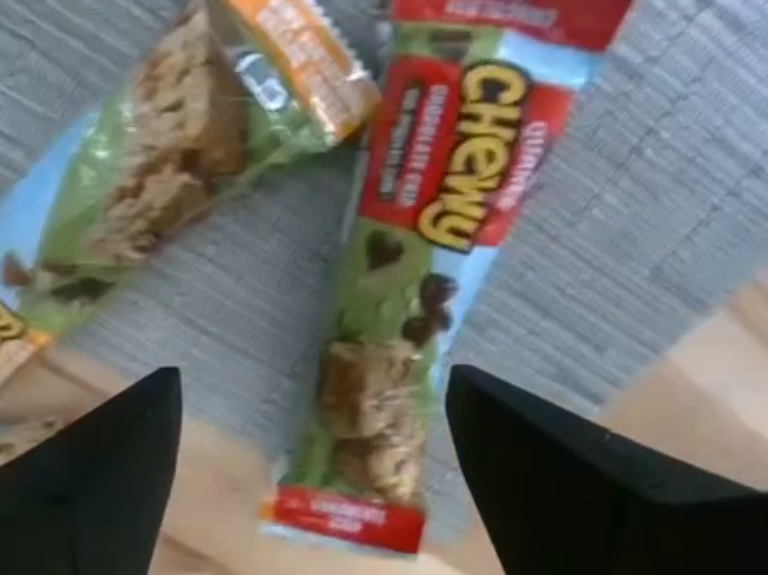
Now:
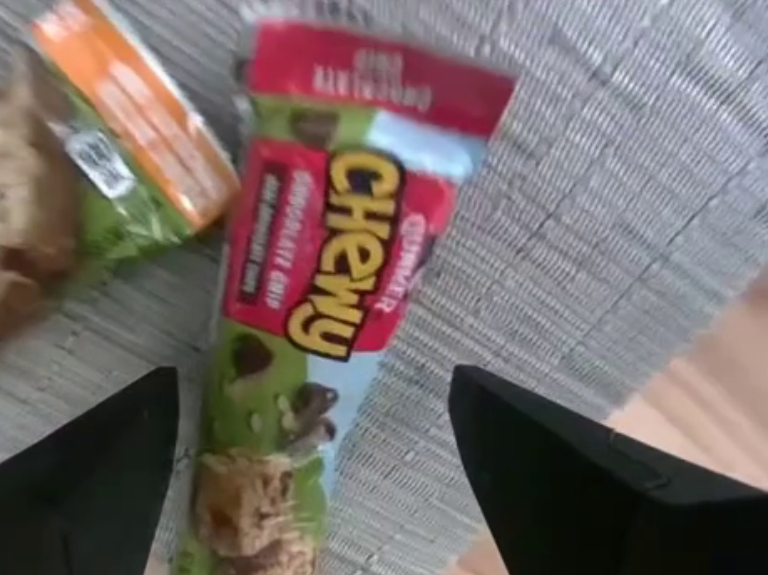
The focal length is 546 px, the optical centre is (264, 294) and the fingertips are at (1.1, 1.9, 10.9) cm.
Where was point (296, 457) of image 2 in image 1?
[419, 342]
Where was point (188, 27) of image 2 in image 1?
out of view
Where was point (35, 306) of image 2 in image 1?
[200, 206]
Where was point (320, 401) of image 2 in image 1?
[441, 292]
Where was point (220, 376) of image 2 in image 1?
[353, 271]
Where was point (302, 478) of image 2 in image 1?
[420, 364]
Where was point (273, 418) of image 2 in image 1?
[400, 306]
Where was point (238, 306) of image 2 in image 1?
[374, 205]
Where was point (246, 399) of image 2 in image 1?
[377, 289]
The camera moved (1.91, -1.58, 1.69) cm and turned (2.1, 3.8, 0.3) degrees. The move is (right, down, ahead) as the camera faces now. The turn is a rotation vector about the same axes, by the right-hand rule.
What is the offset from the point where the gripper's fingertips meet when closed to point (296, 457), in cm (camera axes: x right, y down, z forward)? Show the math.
Match in image 1: (419, 342)
Lens distortion: small
With the camera's turn undone = (419, 342) rotated by (-2.1, -3.8, -0.3) degrees = (381, 361)
Shift in y = 361 - 457 = -96 px
Pixels from centre = 361 - 294 = 67 px
Depth = (focal length × move down - pixels from centre × move ahead) / shift = (546 × (-1.58) - 67 × 1.69) / (-96) = (-862.68 - 113.23) / (-96) = -975.91 / (-96) = 10.2 cm
Right of the camera = (x - centre x) × depth / focal length = (296 - 264) × 10.2 / 546 = 0.6 cm
Down from the camera = (y - centre y) × depth / focal length = (457 - 294) × 10.2 / 546 = 3.0 cm
Offset = (right, down, depth) - fingertips = (0.6, 3.0, 10.2) - (1.1, 1.9, 10.9) = (-0.5, 1.1, -0.7) cm
If I closed now, would that point be between the fingertips? yes
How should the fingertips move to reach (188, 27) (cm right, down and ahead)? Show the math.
Match in image 1: out of view, so can't triangulate
Estimated depth ≈ 9.1 cm
Right of the camera = (x - centre x) × depth / focal length = (188 - 264) × 9.1 / 546 = -1.3 cm
Down from the camera = (y - centre y) × depth / focal length = (27 - 294) × 9.1 / 546 = -4.4 cm
Offset = (right, down, depth) - fingertips = (-1.3, -4.4, 9.1) - (1.1, 1.9, 10.9) = (-2.4, -6.3, -1.8) cm
If I closed now, would that point be between the fingertips? no
